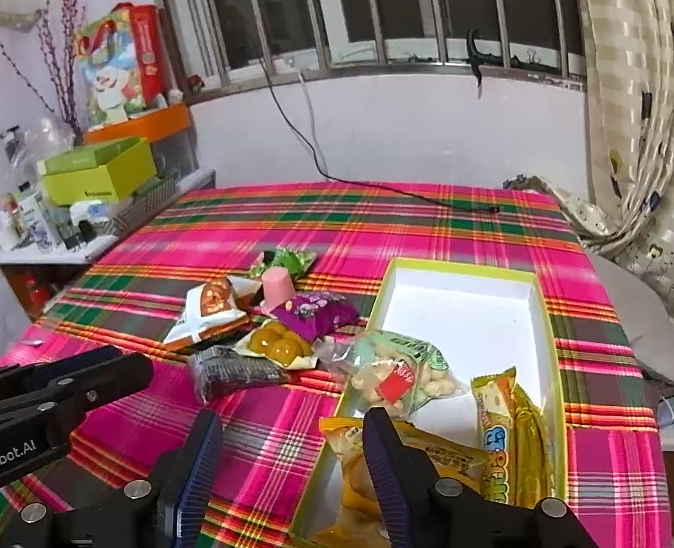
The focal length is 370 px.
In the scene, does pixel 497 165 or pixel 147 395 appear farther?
pixel 497 165

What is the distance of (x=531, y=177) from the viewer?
2.299 feet

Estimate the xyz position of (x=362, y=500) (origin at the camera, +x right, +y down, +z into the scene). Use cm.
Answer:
(1.6, 11.2, 15.7)

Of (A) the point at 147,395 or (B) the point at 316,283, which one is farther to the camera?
(B) the point at 316,283

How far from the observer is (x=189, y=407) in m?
0.274

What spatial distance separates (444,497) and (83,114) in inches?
48.76

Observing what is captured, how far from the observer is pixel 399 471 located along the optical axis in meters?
0.081

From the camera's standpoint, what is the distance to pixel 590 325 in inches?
12.06

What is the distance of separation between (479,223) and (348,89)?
48.2cm

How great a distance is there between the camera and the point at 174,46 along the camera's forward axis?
32.56 inches

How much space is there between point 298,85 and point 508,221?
1.933ft

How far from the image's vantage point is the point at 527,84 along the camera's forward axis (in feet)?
2.115

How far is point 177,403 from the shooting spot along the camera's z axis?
278mm

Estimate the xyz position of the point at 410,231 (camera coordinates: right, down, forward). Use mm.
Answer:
(101, -60, 497)

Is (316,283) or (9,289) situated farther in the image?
(9,289)

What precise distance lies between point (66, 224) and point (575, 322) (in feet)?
3.195

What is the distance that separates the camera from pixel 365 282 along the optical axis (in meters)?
0.400

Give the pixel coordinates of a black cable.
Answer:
[386, 187]

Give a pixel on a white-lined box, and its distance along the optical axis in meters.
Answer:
(464, 298), 0.353 meters
